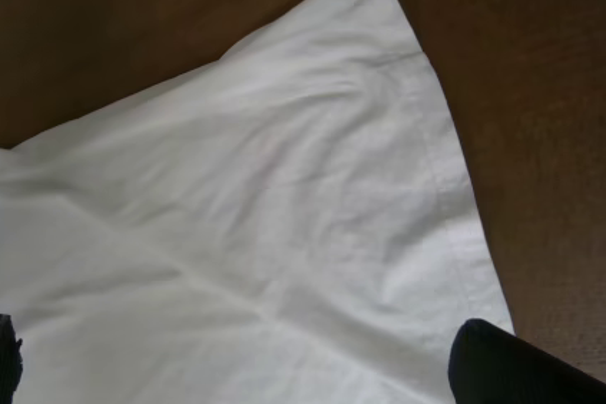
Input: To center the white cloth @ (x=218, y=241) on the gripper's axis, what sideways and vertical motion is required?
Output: Left by 1.4 centimeters, down by 11.8 centimeters.
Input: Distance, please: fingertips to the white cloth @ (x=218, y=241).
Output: Roughly 24.7 centimeters.
